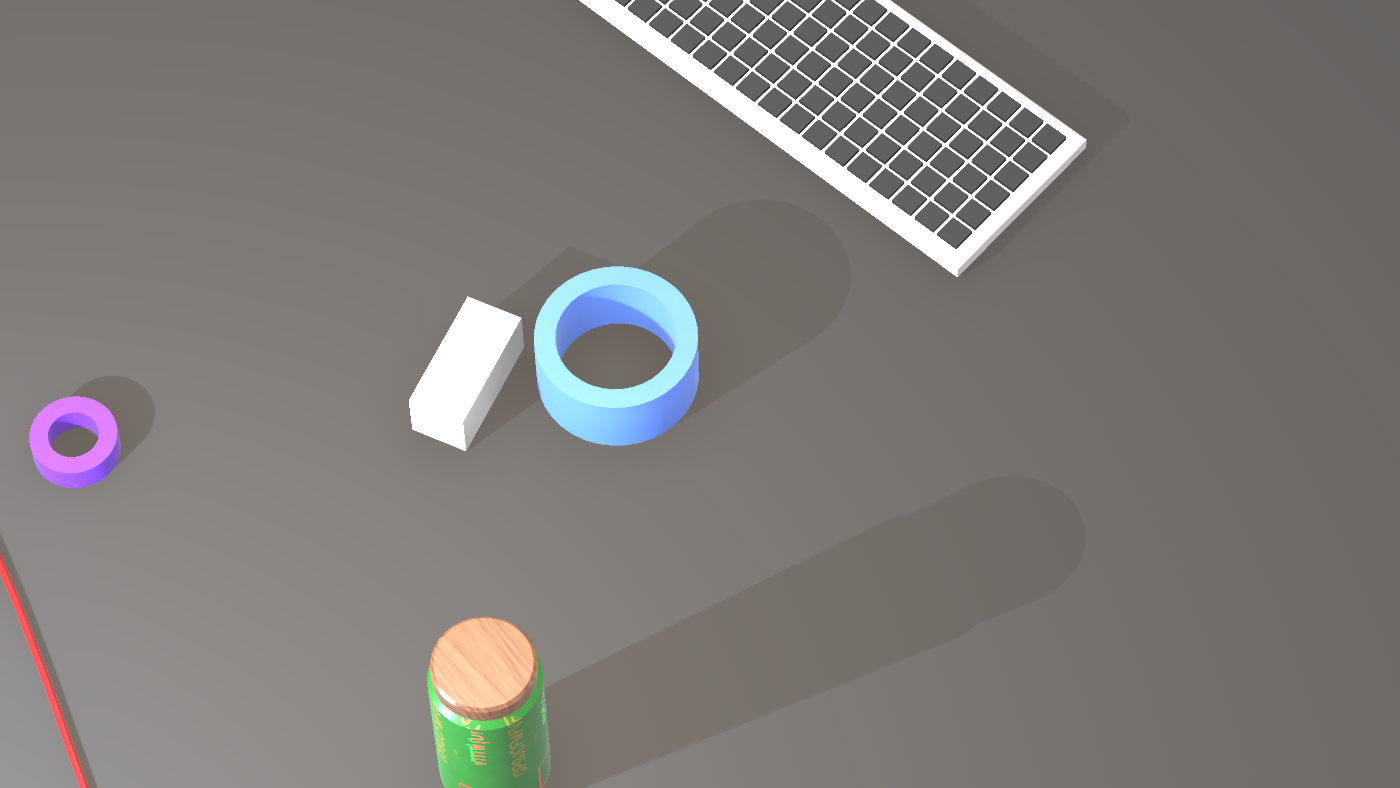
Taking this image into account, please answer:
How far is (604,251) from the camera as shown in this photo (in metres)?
3.095

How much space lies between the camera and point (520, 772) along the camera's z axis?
2.853m

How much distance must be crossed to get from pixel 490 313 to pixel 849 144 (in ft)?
0.878

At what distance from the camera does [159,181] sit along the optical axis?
3126mm

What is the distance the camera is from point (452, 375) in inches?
118.36

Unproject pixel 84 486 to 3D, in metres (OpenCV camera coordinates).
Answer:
(-0.385, 0.058, 3.014)

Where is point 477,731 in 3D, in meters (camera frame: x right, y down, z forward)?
(-0.129, 0.196, 2.793)

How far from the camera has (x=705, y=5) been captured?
3.172 metres

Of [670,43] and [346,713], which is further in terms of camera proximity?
[670,43]

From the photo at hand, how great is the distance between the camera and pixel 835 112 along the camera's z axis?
312.6 cm

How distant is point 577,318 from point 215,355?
0.762 ft

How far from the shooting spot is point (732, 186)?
311.9 centimetres

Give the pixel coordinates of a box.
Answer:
[466, 373]

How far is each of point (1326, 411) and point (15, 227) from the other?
849 millimetres

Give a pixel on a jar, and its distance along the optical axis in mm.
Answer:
(488,707), 2776 mm

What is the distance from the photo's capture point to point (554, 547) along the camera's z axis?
9.806 ft

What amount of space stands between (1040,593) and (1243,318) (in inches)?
9.40

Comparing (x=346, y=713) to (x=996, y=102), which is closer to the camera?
(x=346, y=713)
